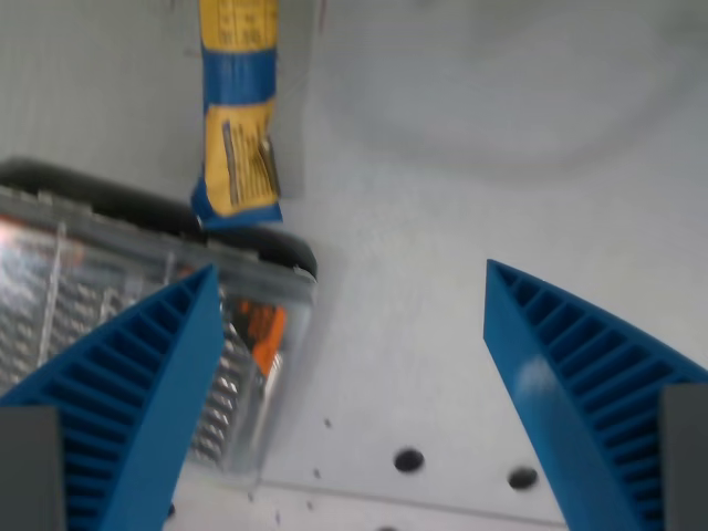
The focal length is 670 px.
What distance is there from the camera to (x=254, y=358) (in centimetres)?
33.7

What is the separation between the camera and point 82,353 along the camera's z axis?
4.25 inches

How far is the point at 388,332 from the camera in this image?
1.194ft

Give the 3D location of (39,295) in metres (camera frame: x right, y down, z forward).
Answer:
(-0.155, 0.011, 0.328)

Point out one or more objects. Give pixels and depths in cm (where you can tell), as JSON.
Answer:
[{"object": "blue bag", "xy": [239, 111], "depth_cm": 28.1}, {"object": "clear plastic bit case", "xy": [93, 301]}]

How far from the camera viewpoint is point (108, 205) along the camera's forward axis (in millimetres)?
332

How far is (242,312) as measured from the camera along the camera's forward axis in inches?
12.99

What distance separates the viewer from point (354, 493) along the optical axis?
40.8 centimetres

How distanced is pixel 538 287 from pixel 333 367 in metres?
0.252

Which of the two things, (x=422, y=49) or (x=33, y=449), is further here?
(x=422, y=49)

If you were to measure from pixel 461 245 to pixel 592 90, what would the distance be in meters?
0.095

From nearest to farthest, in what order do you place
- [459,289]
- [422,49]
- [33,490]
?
[33,490] → [422,49] → [459,289]

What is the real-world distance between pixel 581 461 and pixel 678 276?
0.283 m

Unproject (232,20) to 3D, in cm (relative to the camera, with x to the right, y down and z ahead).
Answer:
(-4.9, -9.9, 26.5)

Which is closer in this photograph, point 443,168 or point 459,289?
point 443,168

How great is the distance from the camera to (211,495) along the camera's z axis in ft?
1.330

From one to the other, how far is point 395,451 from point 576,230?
16.5 centimetres

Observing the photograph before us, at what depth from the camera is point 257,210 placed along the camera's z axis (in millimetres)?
310
